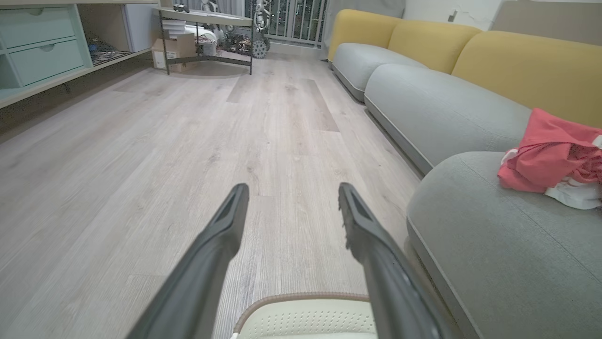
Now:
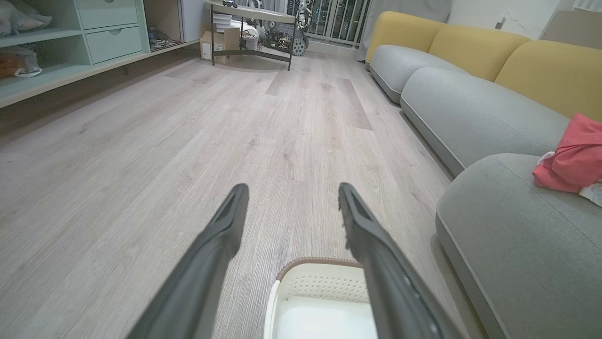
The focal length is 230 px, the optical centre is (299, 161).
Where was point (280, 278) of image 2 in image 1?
[241, 324]
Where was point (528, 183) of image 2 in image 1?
[494, 185]
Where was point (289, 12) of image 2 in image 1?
[247, 14]
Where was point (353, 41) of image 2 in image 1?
[315, 40]
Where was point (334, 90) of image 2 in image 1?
[299, 92]
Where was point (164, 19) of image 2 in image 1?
[108, 28]
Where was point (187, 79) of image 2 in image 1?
[139, 92]
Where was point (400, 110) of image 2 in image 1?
[364, 108]
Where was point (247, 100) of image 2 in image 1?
[206, 110]
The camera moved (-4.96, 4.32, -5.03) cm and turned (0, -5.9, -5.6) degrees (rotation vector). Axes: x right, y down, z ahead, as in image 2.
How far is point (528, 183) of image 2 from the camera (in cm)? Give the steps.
Same point in image 1: (494, 185)
Lens distortion: too large to triangulate
Estimated depth ≈ 47.1 cm
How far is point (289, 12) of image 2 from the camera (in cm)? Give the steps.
Same point in image 1: (247, 14)
Lens distortion: small
Without the rotation = (247, 14) rotated by (0, 5.9, 5.6) degrees = (286, 13)
Parallax in x = 286 - 289 = -3 px, too small to triangulate
Estimated depth ≈ 335.9 cm
